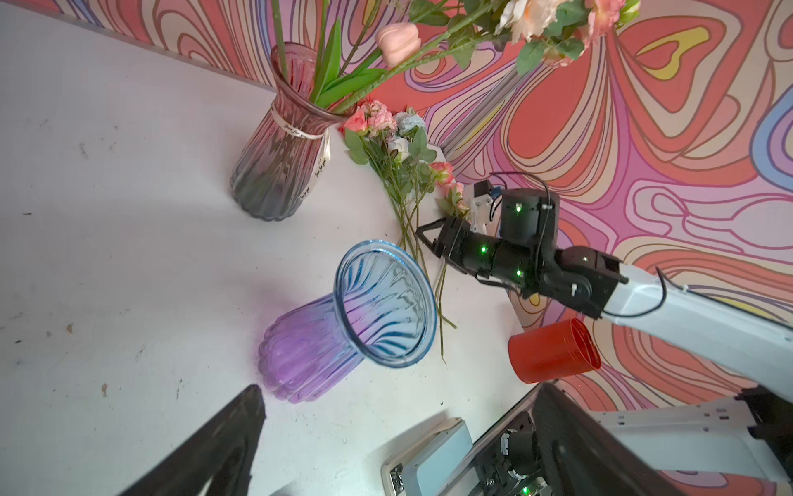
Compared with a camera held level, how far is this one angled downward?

42°

